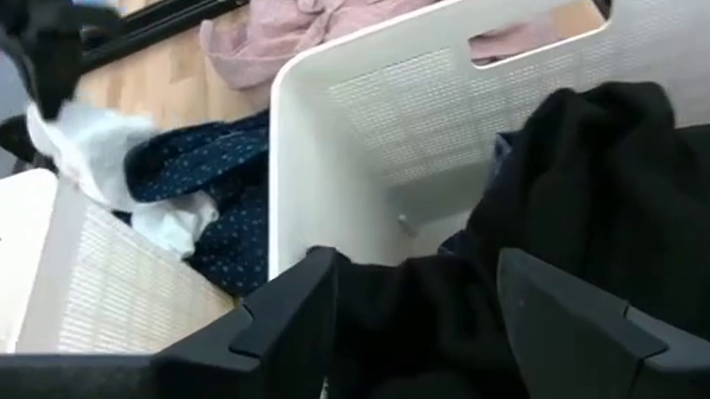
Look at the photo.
How much farther off is the white sock at <91, 149> than pixel <51, 332>?
Options: 19.2 cm | 9.5 cm
=> 19.2 cm
